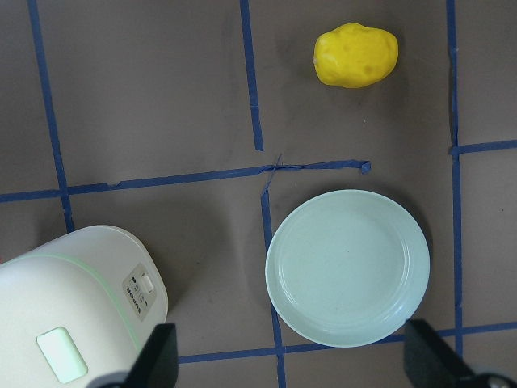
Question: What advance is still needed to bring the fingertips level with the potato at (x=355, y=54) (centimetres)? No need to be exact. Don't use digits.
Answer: twenty-four centimetres

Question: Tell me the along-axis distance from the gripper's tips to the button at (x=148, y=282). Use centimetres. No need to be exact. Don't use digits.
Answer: twenty-four centimetres

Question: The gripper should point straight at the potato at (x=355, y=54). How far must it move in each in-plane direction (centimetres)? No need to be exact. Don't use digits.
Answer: right eight centimetres, up eighteen centimetres

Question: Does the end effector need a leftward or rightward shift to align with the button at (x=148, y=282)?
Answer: left

